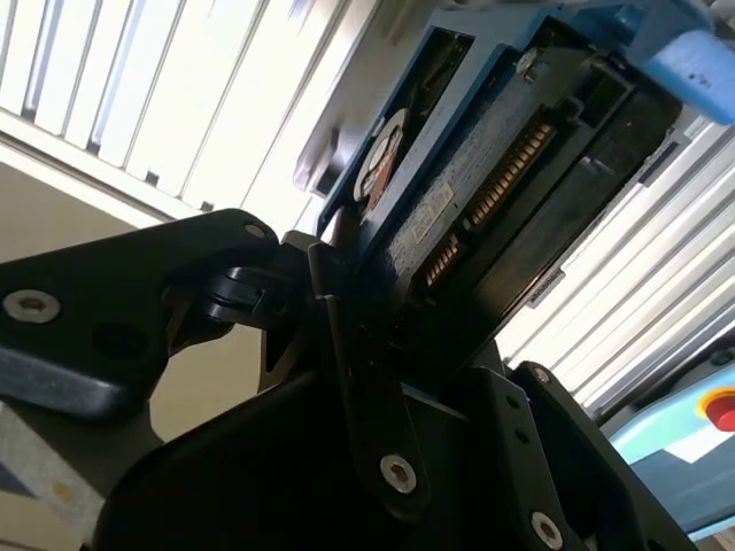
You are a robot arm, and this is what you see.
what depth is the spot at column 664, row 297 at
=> 36.9 cm
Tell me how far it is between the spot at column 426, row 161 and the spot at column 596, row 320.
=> 32.5 cm
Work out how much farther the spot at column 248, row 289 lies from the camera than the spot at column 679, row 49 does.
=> 3.0 cm
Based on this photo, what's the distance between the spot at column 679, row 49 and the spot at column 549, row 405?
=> 7.6 cm
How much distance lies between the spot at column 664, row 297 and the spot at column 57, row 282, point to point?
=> 41.8 cm
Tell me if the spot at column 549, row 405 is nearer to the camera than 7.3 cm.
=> No
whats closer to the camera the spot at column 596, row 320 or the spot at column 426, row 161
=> The spot at column 426, row 161
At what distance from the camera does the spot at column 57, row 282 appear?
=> 6.8 cm
